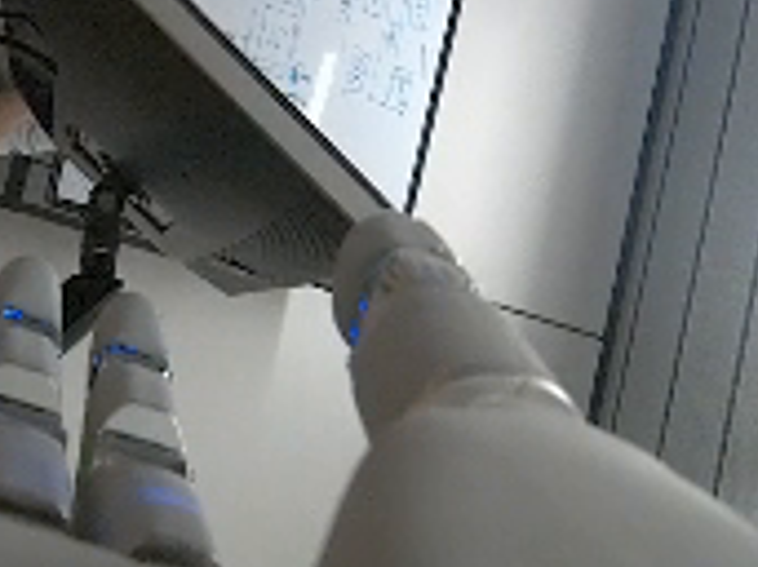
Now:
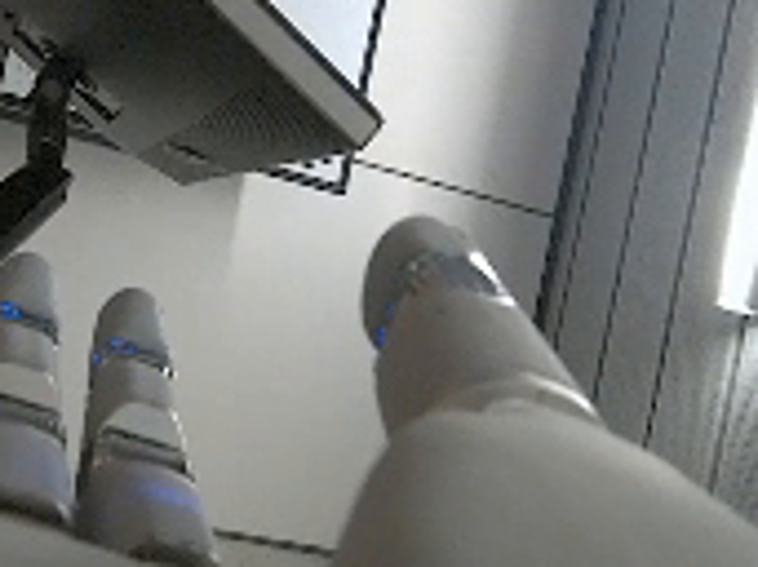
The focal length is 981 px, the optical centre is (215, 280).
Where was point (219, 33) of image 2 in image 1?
[256, 143]
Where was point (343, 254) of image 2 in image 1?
hidden
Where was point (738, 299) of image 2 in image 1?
out of view
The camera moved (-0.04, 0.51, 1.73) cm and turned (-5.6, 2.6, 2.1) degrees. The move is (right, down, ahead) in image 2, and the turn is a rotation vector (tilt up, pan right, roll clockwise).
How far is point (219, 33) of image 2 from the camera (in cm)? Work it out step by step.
Match in image 1: (256, 143)
Lens distortion: small, but non-square pixels can throw off triangulation
Estimated depth ≈ 62.9 cm
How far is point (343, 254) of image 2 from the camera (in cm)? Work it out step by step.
Match in image 1: hidden, so can't triangulate
Estimated depth ≈ 229.0 cm
